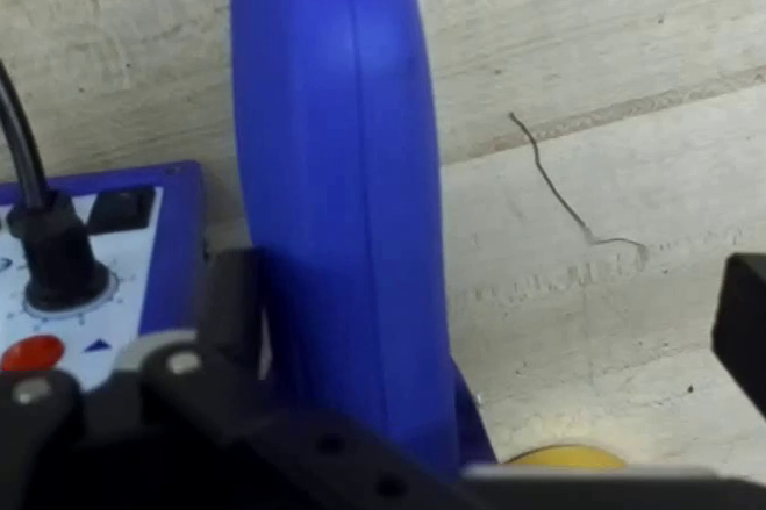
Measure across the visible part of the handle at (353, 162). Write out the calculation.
Real span ~ 3.7 cm
Endpoints: (239, 176), (438, 152)
Span in pixels = sqrt((438 - 239)**2 + (176 - 152)**2) = 200 px
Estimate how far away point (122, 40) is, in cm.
22.8
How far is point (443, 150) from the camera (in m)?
0.251
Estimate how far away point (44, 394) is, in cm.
10.6
